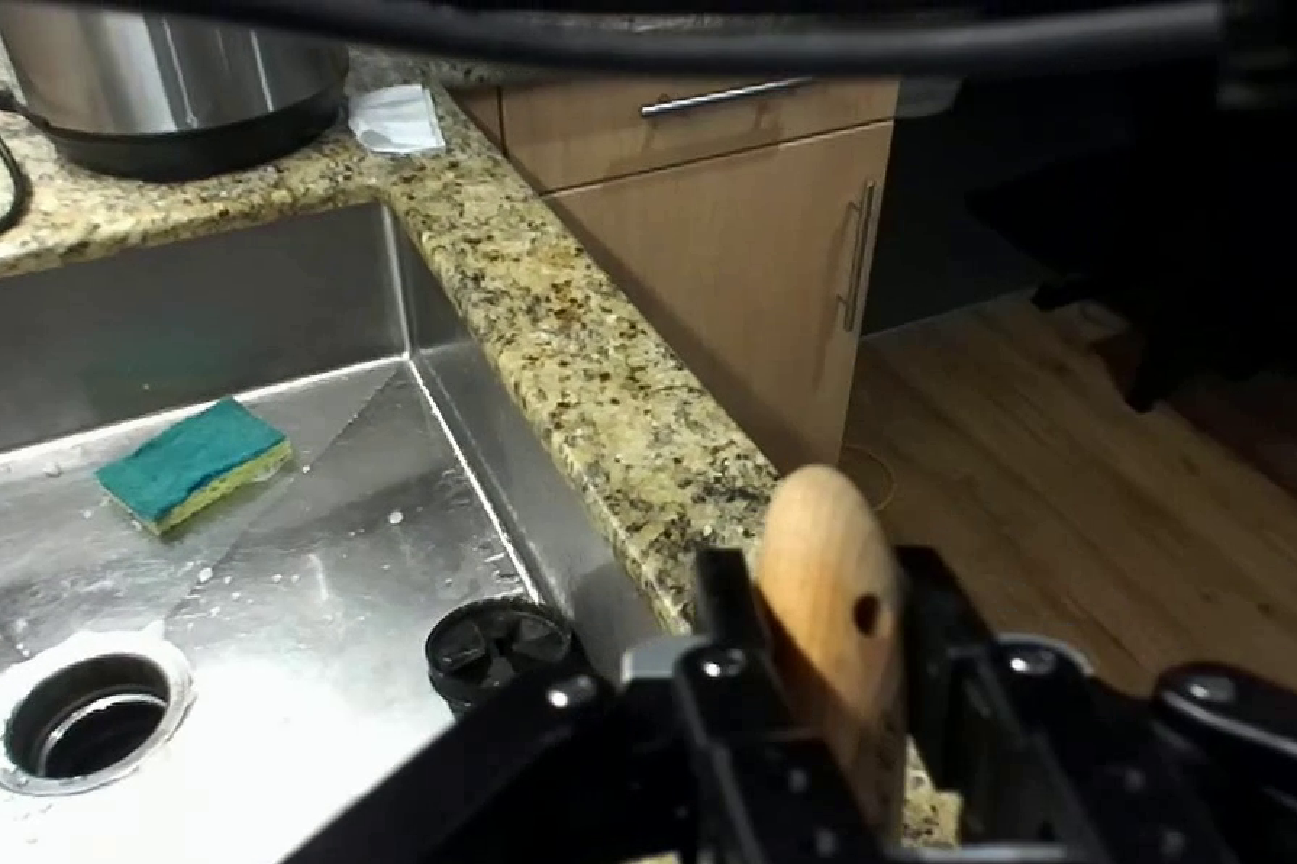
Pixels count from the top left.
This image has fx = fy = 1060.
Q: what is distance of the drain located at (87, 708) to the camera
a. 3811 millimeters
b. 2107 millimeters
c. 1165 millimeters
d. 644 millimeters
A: d
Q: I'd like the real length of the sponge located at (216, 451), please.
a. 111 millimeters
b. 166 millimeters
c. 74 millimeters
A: a
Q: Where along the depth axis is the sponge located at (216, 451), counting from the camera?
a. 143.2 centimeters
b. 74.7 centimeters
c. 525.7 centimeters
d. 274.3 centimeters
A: b
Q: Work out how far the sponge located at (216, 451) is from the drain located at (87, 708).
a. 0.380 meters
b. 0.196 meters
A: b
